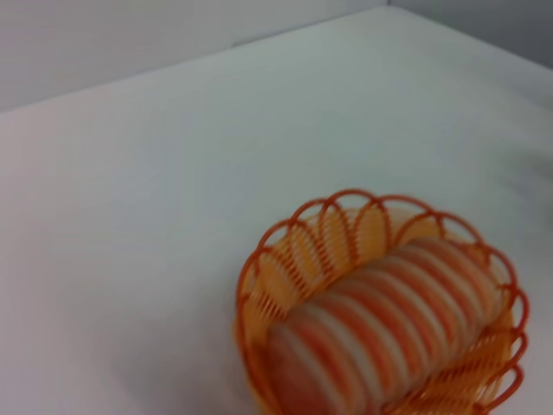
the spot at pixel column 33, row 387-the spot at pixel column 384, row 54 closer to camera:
The spot at pixel column 33, row 387.
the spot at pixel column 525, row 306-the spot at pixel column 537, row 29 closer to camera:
The spot at pixel column 525, row 306.
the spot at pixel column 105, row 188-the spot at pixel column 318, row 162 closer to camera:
The spot at pixel column 105, row 188.
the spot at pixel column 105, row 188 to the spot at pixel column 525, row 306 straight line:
27.9 cm.
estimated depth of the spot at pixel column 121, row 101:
44.3 cm.
